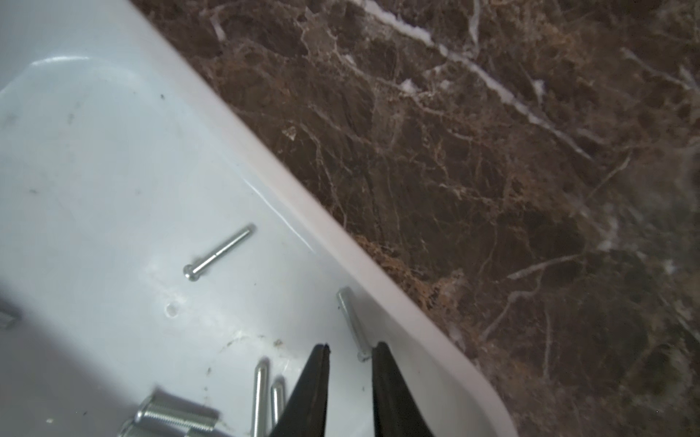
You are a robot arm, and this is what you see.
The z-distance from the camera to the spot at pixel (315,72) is 12 cm.
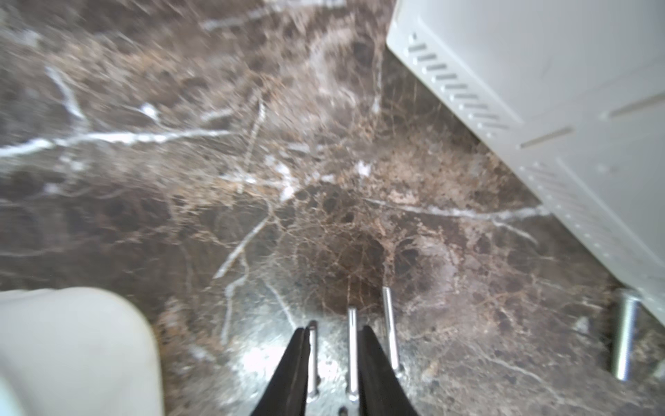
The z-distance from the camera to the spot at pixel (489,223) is 13 cm.
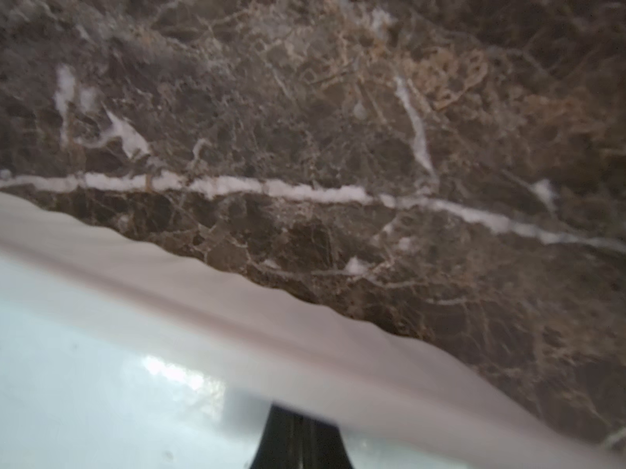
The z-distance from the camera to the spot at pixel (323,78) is 10 cm.
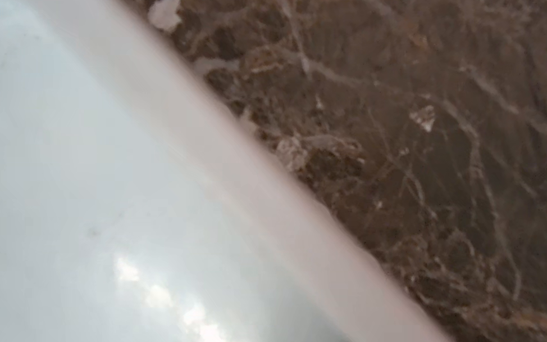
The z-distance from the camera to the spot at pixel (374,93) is 10 cm.
